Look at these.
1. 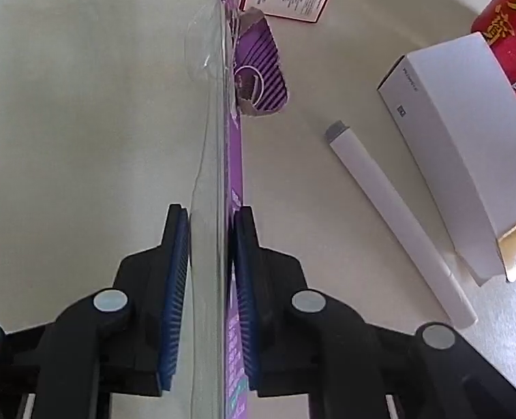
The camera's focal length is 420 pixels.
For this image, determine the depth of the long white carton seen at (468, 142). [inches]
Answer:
~6.8 inches
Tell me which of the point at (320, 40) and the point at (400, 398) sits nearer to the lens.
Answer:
The point at (400, 398)
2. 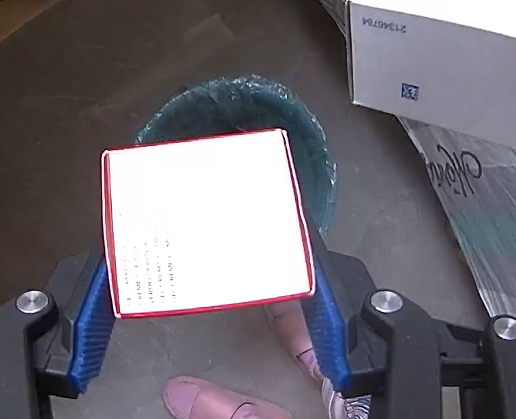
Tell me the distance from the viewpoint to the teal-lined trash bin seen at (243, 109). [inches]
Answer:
~20.4 inches
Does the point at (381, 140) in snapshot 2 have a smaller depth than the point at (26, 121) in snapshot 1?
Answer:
No
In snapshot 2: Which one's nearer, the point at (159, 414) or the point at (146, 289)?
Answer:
The point at (146, 289)
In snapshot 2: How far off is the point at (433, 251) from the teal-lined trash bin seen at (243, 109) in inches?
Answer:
~21.1 inches
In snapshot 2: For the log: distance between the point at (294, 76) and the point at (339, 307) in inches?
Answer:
~28.8 inches
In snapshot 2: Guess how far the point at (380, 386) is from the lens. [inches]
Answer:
~2.9 inches
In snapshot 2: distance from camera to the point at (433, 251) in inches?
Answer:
~32.2 inches
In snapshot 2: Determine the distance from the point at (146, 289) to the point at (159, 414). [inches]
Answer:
~31.5 inches
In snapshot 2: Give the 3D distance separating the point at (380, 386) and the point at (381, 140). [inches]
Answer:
~30.3 inches
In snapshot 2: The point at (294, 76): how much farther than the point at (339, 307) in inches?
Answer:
~26.7 inches
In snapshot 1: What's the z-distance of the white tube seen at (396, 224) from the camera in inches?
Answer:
~7.4 inches
